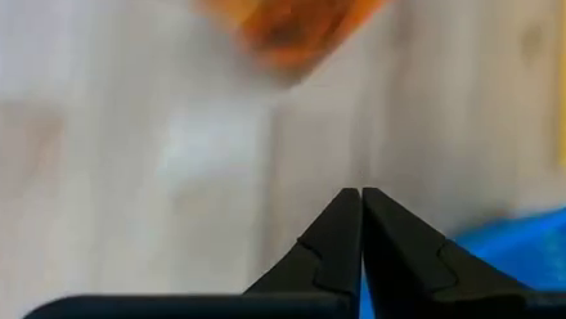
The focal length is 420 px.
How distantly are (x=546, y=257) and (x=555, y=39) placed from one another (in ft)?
0.349

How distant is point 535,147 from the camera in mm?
191

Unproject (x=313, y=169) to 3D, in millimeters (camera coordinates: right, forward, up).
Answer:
(14, 191, -4)

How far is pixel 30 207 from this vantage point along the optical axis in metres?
0.190

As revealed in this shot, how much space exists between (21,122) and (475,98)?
0.203 meters

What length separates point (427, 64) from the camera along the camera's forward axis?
0.625ft

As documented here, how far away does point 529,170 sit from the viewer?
7.52 inches

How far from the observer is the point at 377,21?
0.623 ft

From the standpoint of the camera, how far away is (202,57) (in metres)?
0.190

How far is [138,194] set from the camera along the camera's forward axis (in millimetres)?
191

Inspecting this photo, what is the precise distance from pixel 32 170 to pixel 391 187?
15.6cm

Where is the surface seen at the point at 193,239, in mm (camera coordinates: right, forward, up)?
(-38, 191, -35)

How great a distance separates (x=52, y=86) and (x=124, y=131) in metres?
0.036

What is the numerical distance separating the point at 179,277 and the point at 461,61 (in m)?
0.162

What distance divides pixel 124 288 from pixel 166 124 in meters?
0.073

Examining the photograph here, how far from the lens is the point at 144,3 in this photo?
0.190 metres

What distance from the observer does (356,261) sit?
0.224 ft

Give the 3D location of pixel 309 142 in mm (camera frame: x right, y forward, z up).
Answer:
(12, 191, 8)
